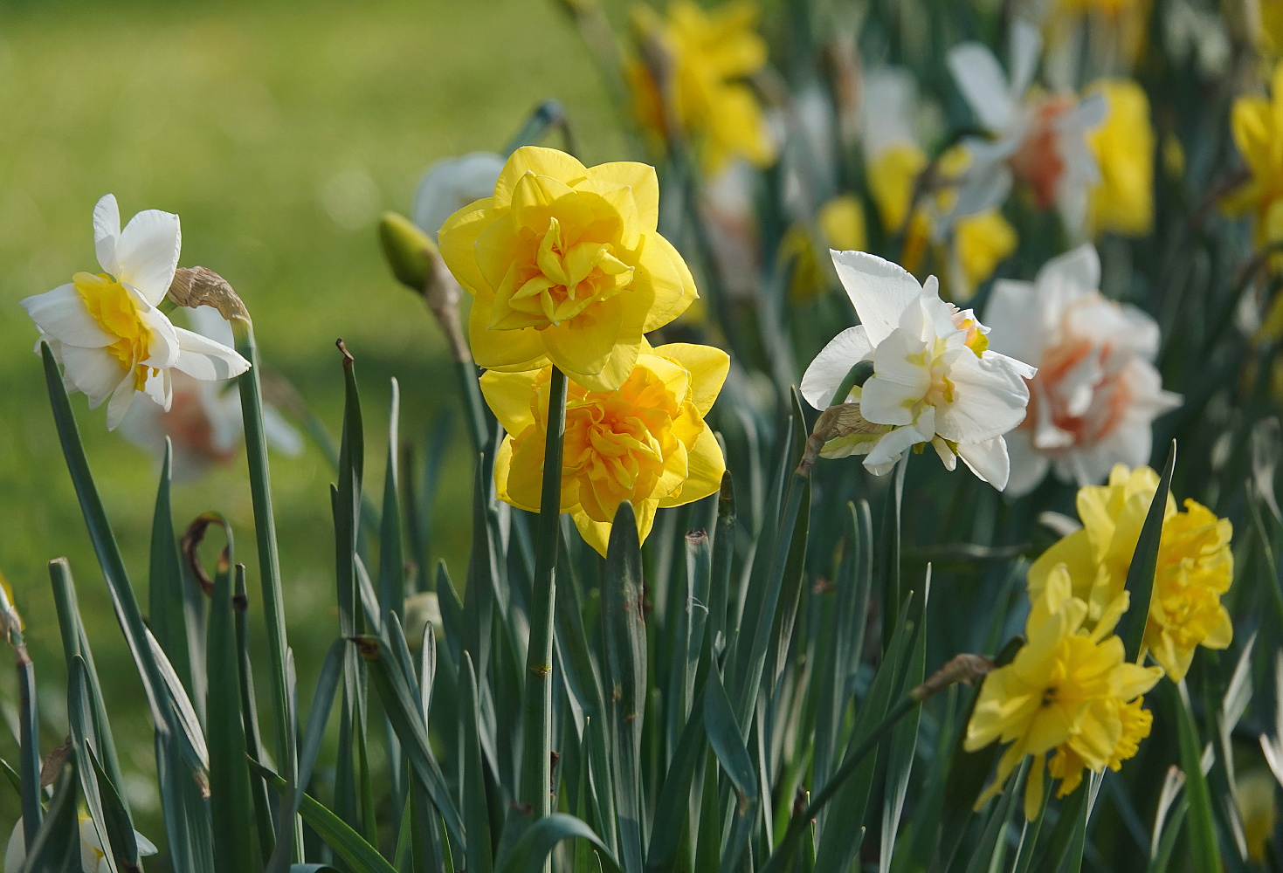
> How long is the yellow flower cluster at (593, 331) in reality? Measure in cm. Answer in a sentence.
Judging from the image, the yellow flower cluster at (593, 331) is about 12.1 centimeters long.
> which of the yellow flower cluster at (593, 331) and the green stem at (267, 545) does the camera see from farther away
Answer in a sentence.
Seen from the camera, of the yellow flower cluster at (593, 331) and the green stem at (267, 545) the further one is the green stem.
